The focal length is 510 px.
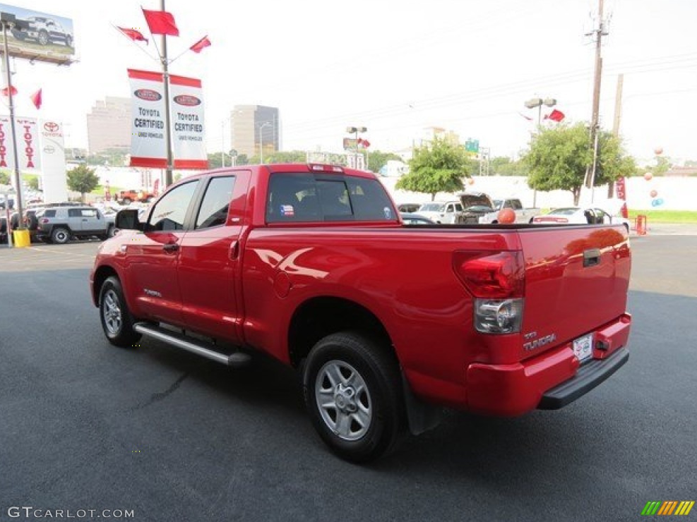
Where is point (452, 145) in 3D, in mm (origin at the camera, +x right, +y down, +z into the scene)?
(7606, -8454, 37322)

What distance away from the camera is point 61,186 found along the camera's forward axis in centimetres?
3687

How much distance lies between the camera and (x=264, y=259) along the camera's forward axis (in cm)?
369

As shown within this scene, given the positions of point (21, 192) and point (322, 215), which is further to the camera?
point (21, 192)

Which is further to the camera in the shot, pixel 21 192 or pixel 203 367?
pixel 21 192

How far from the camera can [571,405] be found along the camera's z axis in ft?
13.8

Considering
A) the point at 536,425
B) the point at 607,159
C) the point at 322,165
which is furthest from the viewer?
the point at 607,159

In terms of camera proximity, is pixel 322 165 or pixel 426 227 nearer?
pixel 426 227

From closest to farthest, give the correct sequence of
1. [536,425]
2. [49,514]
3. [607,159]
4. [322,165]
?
1. [49,514]
2. [536,425]
3. [322,165]
4. [607,159]

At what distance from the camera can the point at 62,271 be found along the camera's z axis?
42.4ft

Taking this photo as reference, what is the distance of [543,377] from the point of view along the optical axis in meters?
2.72

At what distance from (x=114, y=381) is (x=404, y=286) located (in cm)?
332

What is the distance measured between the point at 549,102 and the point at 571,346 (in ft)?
117

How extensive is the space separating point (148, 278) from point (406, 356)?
3219 mm

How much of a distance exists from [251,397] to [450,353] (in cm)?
232

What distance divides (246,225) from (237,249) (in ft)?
0.68

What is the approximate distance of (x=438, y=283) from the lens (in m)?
2.67

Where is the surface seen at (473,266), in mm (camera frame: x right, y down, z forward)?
(626, 30, 2548)

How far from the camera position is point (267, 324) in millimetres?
3739

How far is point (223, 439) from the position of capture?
360 centimetres

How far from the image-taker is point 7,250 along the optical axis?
19854mm

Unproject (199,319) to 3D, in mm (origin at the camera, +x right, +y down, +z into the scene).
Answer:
(-1292, 506, 4430)

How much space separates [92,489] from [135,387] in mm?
1712
